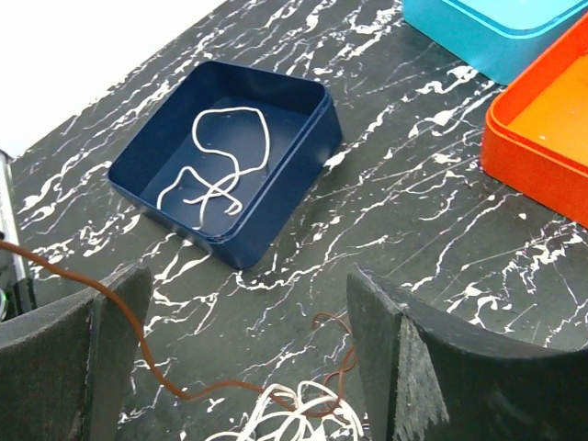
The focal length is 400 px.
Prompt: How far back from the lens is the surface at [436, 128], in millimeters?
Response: 384

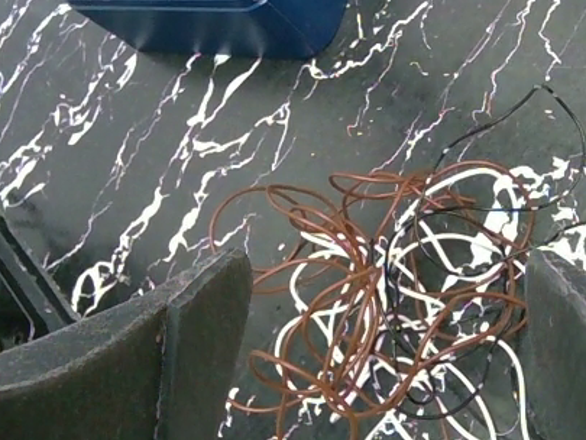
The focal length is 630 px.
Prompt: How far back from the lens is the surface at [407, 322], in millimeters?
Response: 283

